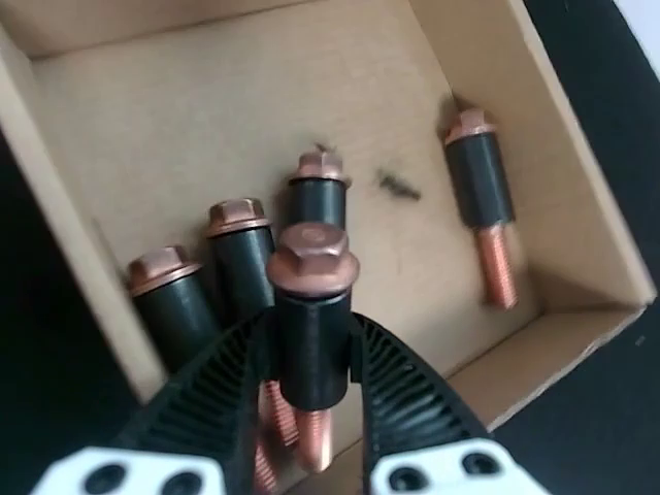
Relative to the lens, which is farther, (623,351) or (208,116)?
(623,351)

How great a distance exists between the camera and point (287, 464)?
0.147 metres

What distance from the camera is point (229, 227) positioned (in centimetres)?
13.5

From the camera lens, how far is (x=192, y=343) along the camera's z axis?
0.411 ft

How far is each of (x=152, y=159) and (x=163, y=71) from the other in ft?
0.099

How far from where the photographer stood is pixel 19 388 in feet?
0.412

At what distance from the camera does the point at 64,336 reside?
13.2 cm

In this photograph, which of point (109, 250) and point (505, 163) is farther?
point (505, 163)

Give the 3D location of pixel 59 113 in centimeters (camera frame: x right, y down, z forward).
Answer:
(-8.4, -4.0, 13.8)

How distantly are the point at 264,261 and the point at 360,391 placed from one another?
0.188ft

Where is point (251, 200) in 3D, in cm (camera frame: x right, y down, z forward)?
(-2.7, -1.4, 14.0)

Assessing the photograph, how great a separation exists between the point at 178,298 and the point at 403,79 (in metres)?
0.123

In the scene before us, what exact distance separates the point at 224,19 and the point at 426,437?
0.489 feet

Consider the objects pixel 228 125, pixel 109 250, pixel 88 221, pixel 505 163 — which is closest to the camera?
pixel 88 221

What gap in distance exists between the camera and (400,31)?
0.621ft

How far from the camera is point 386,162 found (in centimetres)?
17.9

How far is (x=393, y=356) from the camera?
0.359ft

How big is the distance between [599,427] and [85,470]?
204mm

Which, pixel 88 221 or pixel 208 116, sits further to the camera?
pixel 208 116

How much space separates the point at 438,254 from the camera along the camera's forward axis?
182 mm

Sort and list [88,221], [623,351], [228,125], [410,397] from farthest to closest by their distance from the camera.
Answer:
[623,351]
[228,125]
[88,221]
[410,397]

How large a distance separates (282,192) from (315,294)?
0.066 m

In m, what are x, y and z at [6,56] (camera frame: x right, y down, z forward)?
(-0.077, -0.044, 0.106)
